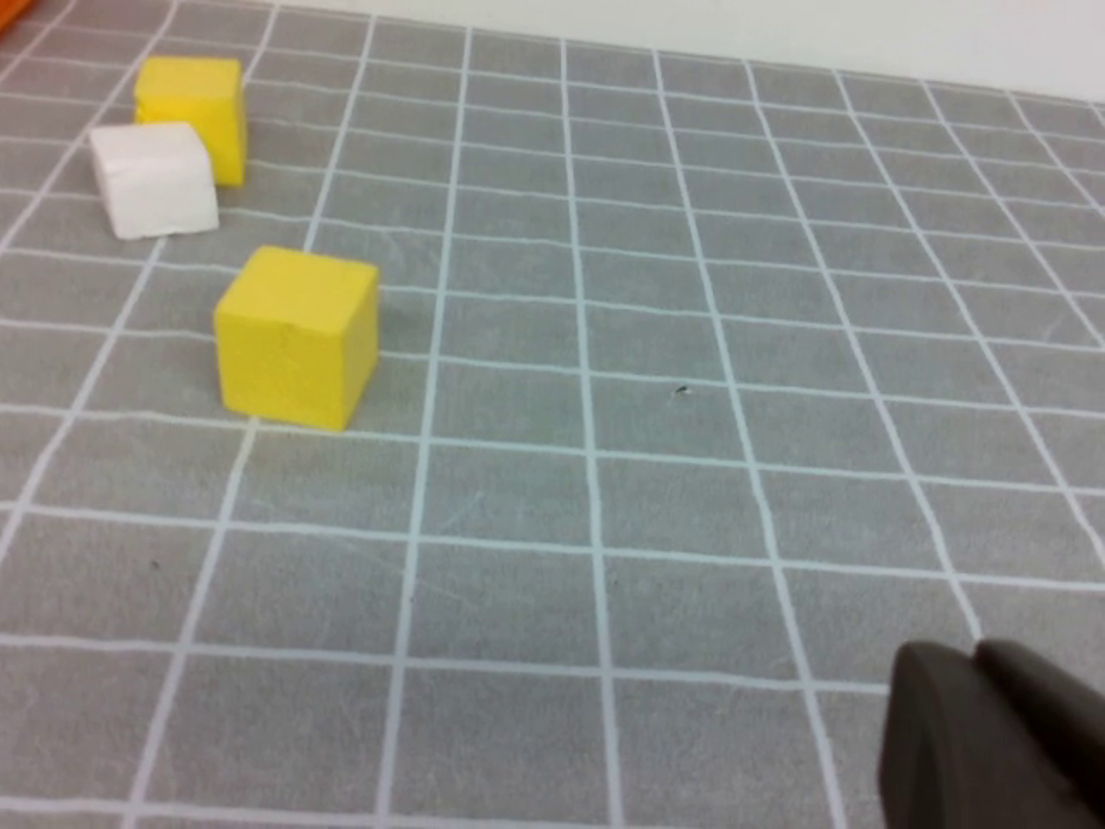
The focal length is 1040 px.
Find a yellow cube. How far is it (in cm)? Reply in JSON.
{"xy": [297, 337], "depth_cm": 28.1}
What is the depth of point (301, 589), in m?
0.255
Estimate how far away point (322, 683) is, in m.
0.236
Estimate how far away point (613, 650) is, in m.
0.253
